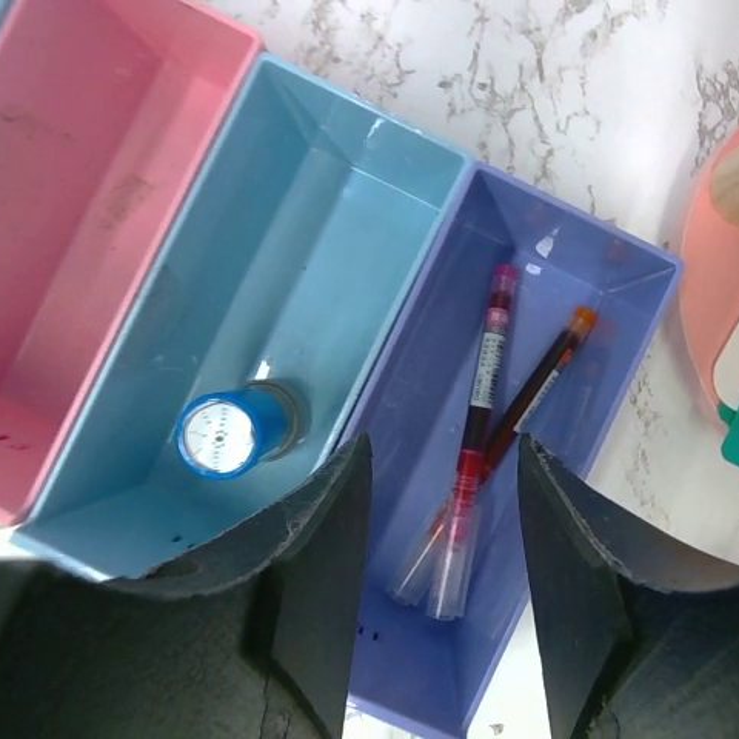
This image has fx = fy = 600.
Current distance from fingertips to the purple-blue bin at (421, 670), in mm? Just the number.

102

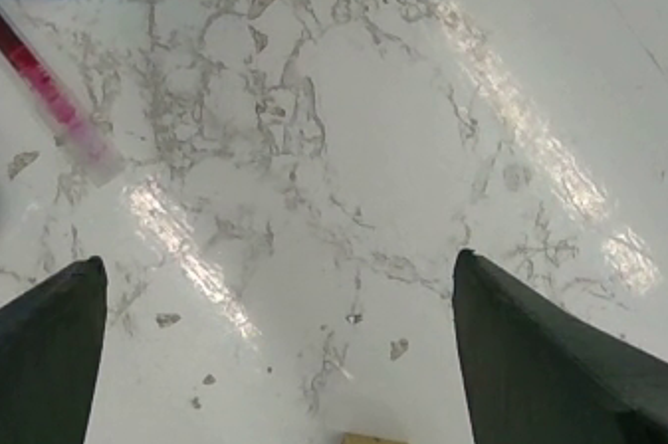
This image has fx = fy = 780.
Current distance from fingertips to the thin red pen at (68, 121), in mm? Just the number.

195

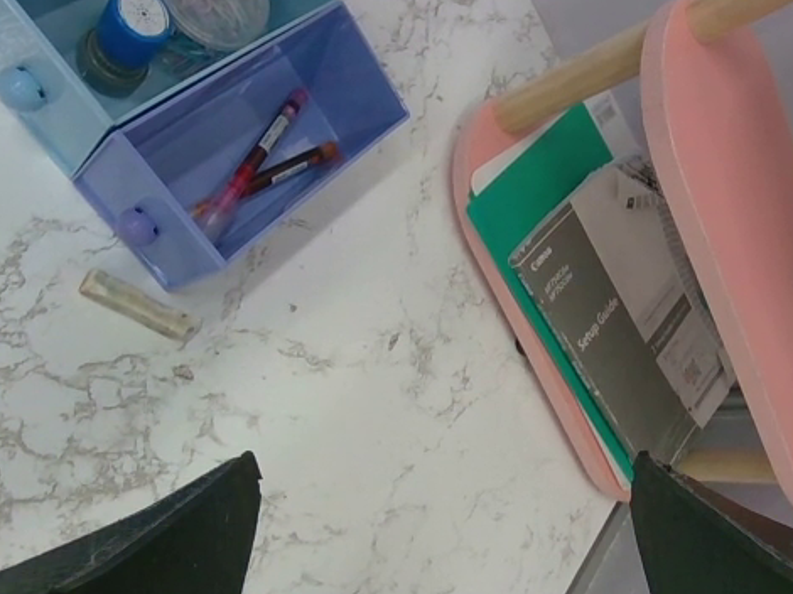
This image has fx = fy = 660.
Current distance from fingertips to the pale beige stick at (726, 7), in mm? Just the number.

367

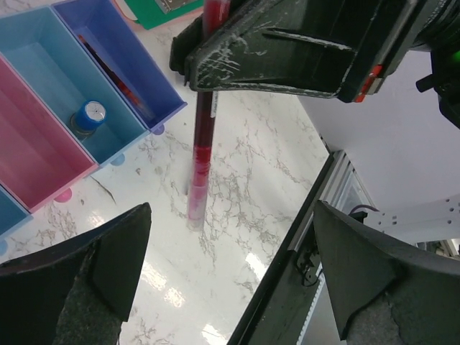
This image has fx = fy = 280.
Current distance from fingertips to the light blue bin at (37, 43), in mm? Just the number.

355

